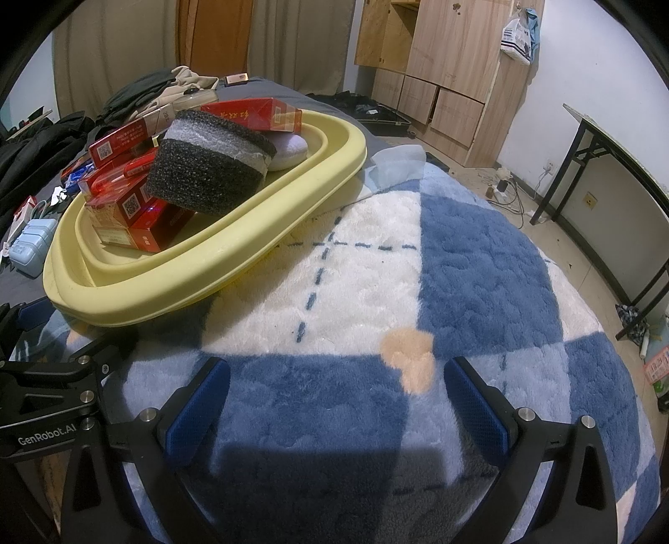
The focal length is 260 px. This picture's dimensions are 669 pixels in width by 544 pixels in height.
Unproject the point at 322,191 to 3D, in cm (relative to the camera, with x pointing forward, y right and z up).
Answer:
(11.5, -0.7, 4.2)

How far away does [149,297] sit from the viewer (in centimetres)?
7.9

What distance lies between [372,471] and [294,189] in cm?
12.5

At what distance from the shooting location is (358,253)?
15.3 cm

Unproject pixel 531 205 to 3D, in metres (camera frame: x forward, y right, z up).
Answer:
(1.196, 1.184, 0.469)

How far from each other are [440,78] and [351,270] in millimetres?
1726

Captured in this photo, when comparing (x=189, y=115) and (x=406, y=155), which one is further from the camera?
(x=406, y=155)

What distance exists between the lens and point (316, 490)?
77 millimetres

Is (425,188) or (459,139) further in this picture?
(459,139)

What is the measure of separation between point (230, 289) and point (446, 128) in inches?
67.24

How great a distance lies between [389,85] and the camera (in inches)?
57.78

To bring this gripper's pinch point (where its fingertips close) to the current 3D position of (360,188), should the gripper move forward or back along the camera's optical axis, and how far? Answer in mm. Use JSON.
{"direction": "forward", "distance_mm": 57}

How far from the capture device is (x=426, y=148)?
1435 mm

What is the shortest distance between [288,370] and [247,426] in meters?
0.031

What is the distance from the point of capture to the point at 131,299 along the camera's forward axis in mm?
76

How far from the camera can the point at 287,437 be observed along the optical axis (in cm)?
9.0

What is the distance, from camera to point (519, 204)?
116.7 centimetres

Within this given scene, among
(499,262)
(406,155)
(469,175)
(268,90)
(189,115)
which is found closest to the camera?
(189,115)

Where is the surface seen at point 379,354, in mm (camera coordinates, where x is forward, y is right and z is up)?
(115, 19, -33)

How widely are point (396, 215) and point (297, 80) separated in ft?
6.150

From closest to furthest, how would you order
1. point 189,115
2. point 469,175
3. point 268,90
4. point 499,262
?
1. point 189,115
2. point 499,262
3. point 268,90
4. point 469,175

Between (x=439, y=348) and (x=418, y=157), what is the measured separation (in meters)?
0.172

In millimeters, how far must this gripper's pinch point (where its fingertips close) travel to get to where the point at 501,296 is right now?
106

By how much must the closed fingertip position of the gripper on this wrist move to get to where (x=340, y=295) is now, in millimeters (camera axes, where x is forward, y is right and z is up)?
(5, 0, 30)

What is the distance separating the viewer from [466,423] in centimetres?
8.5

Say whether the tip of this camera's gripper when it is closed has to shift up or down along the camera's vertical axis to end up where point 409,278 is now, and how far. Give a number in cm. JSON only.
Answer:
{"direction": "up", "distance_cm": 3.9}

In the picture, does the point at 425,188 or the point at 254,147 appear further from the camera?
the point at 425,188
